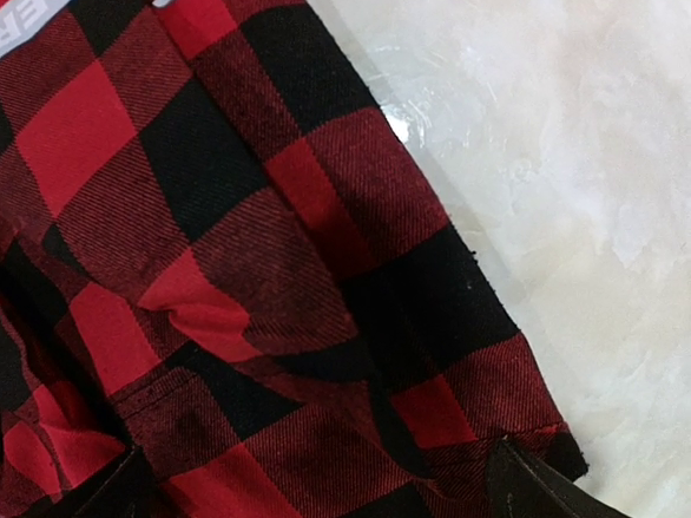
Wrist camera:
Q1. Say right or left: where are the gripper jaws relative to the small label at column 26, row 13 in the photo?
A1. right

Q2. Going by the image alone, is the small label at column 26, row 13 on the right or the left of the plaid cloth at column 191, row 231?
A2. left

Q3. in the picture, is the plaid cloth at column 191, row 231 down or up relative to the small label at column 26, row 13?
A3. down

